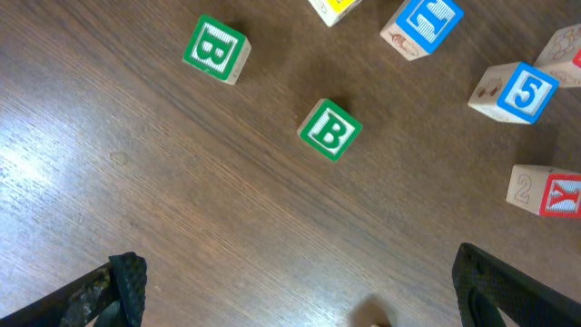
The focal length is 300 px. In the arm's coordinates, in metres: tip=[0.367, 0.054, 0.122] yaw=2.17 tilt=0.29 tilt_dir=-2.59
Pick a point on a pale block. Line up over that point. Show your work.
Pale block: pixel (515, 90)
Spot straight below the gripper: (287, 179)
Error right in the picture ≈ 0.143 m
Error up in the picture ≈ 0.066 m
Picture right, in the arm's axes = (cos(yaw), sin(yaw)) = (cos(2.17), sin(2.17)) = (-0.564, 0.826)
Picture up, in the arm's axes = (-sin(yaw), cos(yaw)) = (-0.826, -0.564)
Move = error right × picture right + error up × picture up = 0.143 × (-0.564, 0.826) + 0.066 × (-0.826, -0.564) = (-0.135, 0.081) m
Target = tip + move = (0.367, 0.054) + (-0.135, 0.081) = (0.232, 0.135) m
Length of the move = √((-0.135)² + 0.081²) = 0.157 m
Lined up before moving (within 0.02 m)? 0.157 ≥ 0.02, so no
